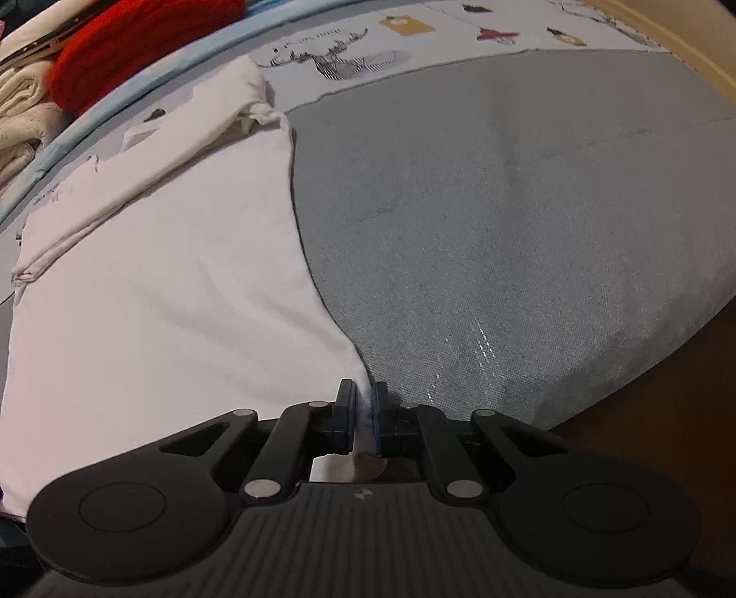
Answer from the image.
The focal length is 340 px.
Point to a grey cloth, then give the depth in cm.
Answer:
column 506, row 230, 21 cm
